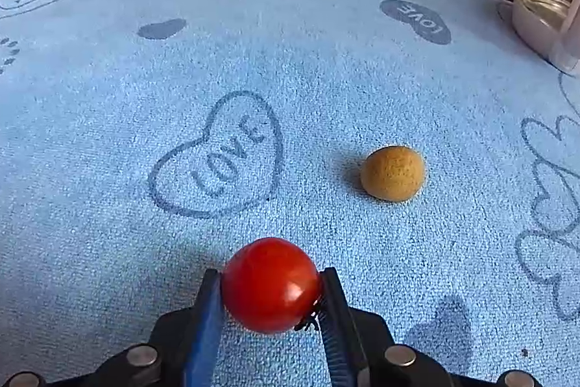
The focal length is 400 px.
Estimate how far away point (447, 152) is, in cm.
20.1
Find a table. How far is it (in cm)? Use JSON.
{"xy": [15, 152], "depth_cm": 17.1}
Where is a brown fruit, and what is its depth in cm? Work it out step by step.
Pixel: (393, 173)
Endpoints: (392, 145), (392, 202)
Size in the image = 202 − 145 = 57 px
Actual size ≈ 2.5 cm
Depth = focal length × actual size ÷ size in the image = 400 × 2.5 ÷ 57 = 17.5 cm
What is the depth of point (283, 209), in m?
0.170
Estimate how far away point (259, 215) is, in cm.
16.6
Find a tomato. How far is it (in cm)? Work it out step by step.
Pixel: (270, 286)
Endpoints: (236, 321), (304, 252)
Size in the image = √((304 − 236)² + (321 − 252)²) = 97 px
Actual size ≈ 2.8 cm
Depth = focal length × actual size ÷ size in the image = 400 × 2.8 ÷ 97 = 11.5 cm
